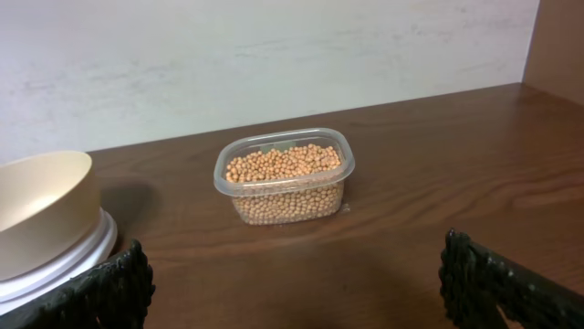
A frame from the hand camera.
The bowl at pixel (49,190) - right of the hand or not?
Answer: no
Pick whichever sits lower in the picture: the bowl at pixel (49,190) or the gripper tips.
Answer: the gripper tips
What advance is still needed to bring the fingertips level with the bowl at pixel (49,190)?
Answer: 24.8 centimeters
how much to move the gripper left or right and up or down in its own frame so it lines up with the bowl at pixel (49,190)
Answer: left by 30.4 centimeters, down by 11.4 centimeters
